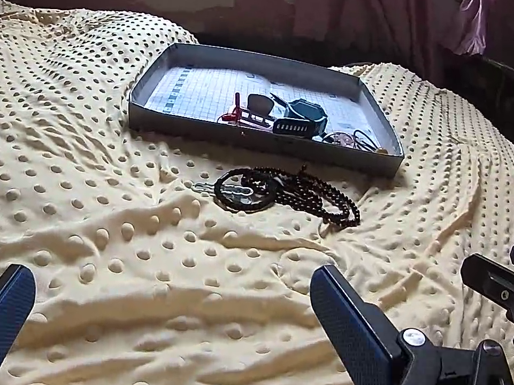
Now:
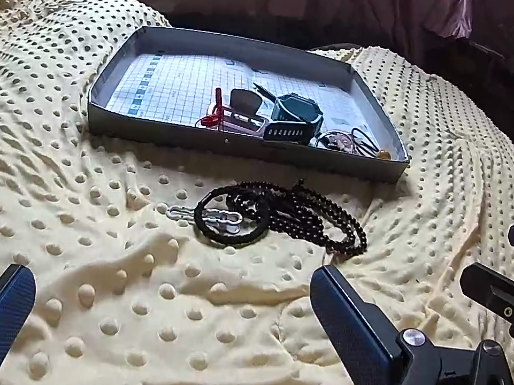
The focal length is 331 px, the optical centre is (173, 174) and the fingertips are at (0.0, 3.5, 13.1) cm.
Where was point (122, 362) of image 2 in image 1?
[152, 278]
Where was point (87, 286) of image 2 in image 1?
[128, 224]
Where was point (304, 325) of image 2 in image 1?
[298, 266]
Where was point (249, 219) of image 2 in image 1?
[259, 194]
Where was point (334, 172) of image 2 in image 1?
[337, 166]
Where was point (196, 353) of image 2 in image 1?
[209, 276]
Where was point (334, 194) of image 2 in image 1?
[334, 181]
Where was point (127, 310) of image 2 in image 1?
[157, 244]
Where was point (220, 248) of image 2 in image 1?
[233, 212]
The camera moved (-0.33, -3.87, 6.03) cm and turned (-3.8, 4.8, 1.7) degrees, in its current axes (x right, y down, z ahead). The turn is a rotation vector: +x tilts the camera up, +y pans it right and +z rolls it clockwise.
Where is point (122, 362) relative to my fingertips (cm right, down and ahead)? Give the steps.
Match in image 1: (152, 278)
Lens distortion: too large to triangulate
Depth ≈ 13.7 cm
Right of the camera ≈ -2.4 cm
Down from the camera ≈ 8.9 cm
From the fingertips = (right, down, depth) − fingertips = (-2.4, 8.9, 13.7) − (0.0, 3.5, 13.1) = (-2.4, 5.4, 0.6) cm
Between the fingers? no
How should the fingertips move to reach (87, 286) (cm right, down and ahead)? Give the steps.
Match in image 1: (128, 224)
Lens distortion: too large to triangulate
Depth ≈ 16.7 cm
Right of the camera ≈ -4.6 cm
Down from the camera ≈ 6.0 cm
From the fingertips = (right, down, depth) − fingertips = (-4.6, 6.0, 16.7) − (0.0, 3.5, 13.1) = (-4.6, 2.5, 3.6) cm
Between the fingers? no
